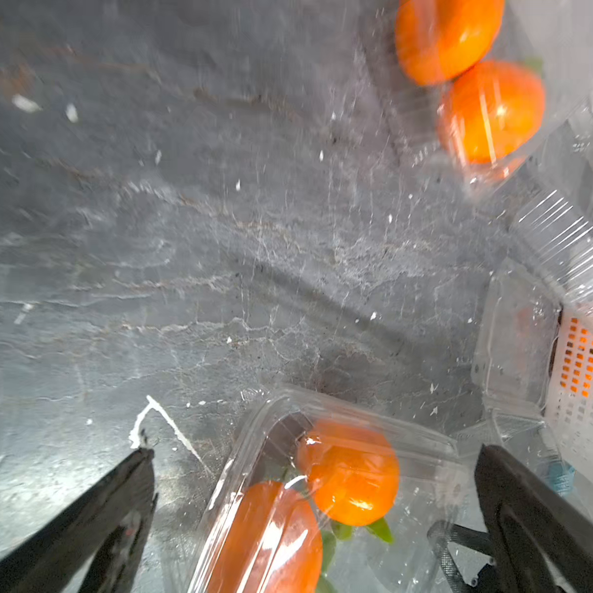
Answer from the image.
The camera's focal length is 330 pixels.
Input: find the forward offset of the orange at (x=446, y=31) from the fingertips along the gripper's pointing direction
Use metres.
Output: 0.153 m
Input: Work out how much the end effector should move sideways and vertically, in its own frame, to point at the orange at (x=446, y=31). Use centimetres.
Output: right: 6.9 cm and up: 12.0 cm
